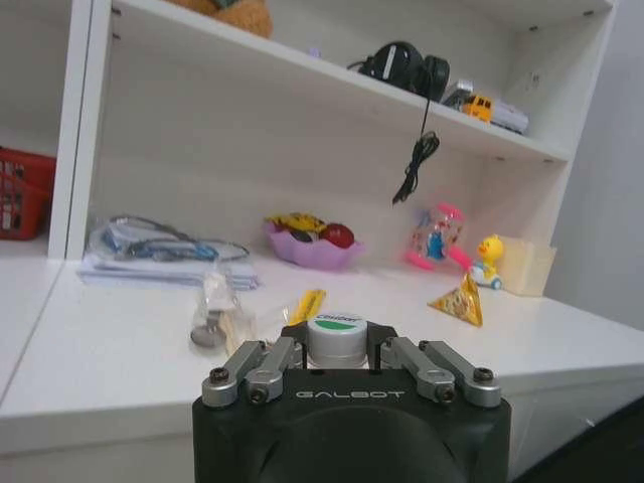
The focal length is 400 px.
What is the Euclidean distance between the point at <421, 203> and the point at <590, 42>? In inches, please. 19.8 in
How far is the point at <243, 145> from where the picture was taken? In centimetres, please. 79.5 cm
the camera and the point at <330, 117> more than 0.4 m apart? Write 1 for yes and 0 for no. 1
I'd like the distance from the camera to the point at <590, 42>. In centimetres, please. 86.4 cm
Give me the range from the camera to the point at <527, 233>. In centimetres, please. 95.6 cm
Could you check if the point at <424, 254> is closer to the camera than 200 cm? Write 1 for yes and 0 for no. 1
